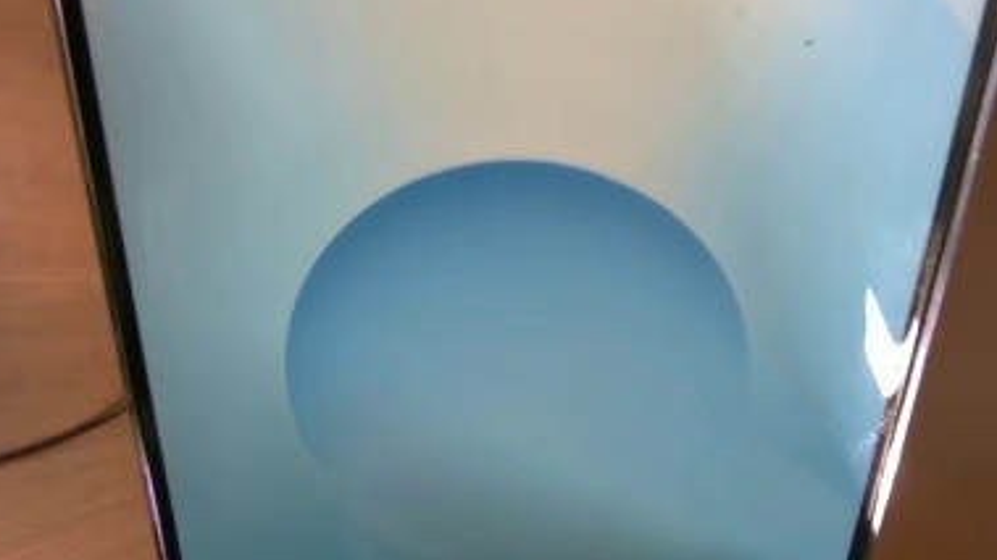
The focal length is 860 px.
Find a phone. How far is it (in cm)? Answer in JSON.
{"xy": [532, 101], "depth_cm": 6.8}
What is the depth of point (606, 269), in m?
0.074
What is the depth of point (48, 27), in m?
0.353
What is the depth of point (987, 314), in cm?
91.3
